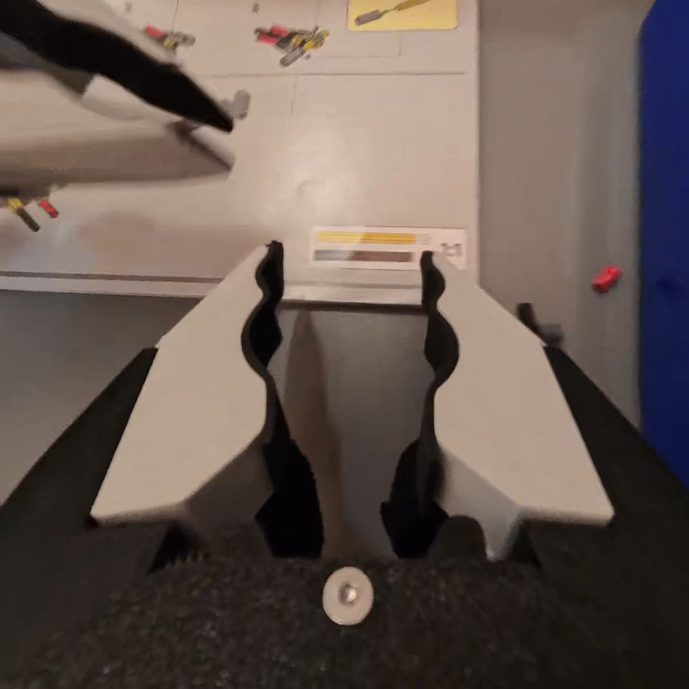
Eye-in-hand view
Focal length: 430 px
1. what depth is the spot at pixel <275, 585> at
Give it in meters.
approximately 0.05 m
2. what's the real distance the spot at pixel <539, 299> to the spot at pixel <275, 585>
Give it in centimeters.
approximately 15 cm
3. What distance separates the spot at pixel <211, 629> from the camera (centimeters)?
approximately 5 cm
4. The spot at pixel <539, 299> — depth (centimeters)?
approximately 16 cm
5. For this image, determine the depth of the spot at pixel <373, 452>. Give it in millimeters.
approximately 163 mm
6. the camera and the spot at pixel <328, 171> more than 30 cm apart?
no
